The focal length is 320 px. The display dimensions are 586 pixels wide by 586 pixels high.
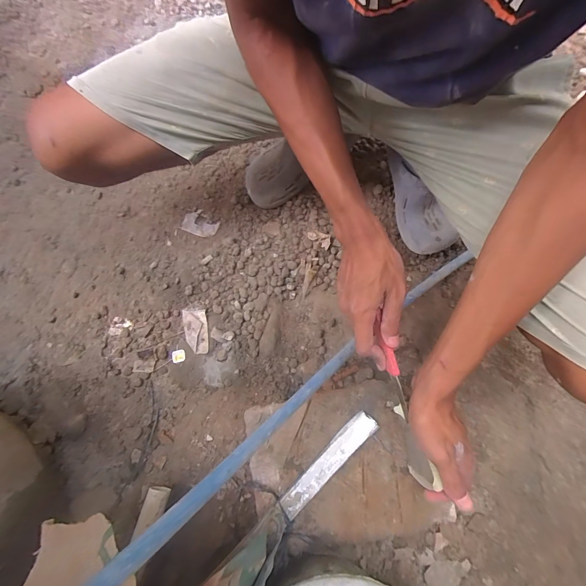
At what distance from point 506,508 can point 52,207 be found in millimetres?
1068

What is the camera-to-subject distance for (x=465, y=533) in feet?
1.560

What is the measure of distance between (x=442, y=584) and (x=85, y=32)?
1.476m

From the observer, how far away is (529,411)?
20.58 inches

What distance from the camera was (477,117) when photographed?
0.361 metres

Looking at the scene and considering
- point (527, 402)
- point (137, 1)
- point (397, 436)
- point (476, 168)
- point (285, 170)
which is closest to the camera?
point (476, 168)

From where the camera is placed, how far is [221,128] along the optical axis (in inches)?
17.27

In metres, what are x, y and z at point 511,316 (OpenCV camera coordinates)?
(0.209, 0.022, 0.302)

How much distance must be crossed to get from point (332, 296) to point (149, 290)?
0.378m

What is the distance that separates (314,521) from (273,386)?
20.8 centimetres

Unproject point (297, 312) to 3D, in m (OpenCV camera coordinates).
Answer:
(0.010, 0.038, 0.618)

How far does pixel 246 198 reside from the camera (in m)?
0.688

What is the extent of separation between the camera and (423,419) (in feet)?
1.148

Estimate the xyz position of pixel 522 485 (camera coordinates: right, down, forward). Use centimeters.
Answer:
(36.5, 30.5, 50.2)

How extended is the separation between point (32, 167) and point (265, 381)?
0.808 metres

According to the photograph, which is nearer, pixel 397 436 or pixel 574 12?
pixel 574 12

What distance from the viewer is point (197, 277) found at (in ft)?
2.137

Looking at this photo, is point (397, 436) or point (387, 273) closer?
point (387, 273)

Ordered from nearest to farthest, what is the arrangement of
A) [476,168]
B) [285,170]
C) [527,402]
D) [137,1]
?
[476,168] < [527,402] < [285,170] < [137,1]

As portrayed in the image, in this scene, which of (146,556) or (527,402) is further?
(527,402)

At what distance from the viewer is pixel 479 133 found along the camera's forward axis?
36.3 centimetres

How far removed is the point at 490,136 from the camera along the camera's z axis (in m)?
0.357

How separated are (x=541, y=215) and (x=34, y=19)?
1.395 meters
